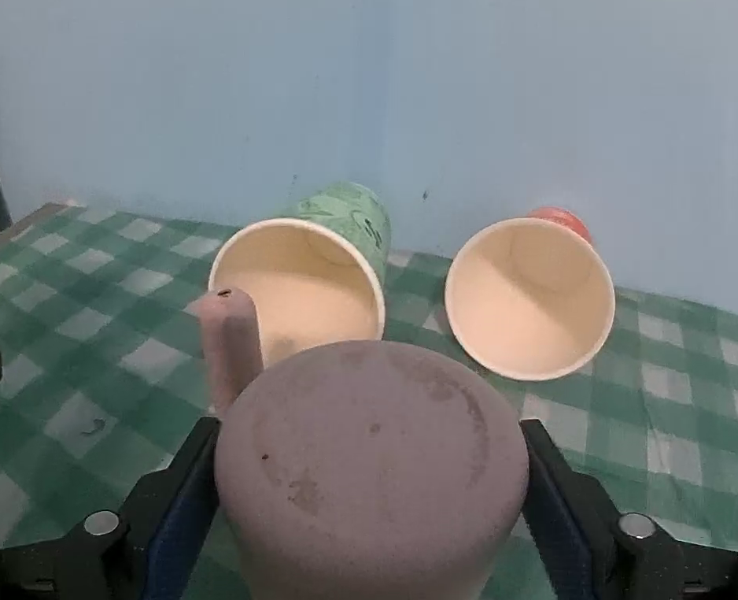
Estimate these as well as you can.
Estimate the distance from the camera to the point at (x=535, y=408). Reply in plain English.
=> Roughly 23.2 cm from the viewpoint.
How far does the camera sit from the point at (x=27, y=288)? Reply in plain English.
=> 30.3 cm.
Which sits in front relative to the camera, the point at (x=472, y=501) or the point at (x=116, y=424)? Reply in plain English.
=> The point at (x=472, y=501), it seems.
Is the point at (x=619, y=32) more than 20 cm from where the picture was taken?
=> yes
